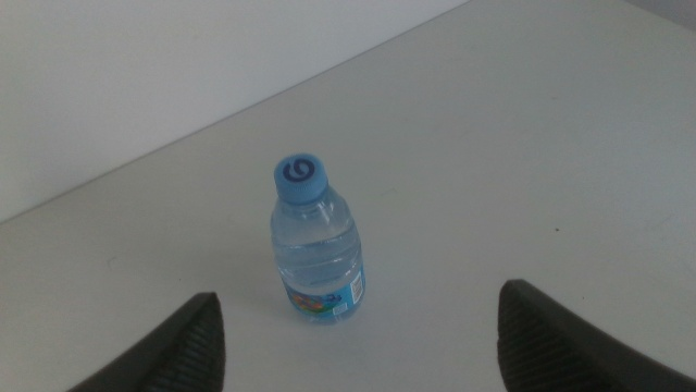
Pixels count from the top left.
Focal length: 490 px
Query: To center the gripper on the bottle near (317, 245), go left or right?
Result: Left.
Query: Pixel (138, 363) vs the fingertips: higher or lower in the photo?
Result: Lower.
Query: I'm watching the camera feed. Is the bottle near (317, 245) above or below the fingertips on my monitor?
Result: Above.
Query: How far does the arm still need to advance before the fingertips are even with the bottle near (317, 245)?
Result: 19.1cm.
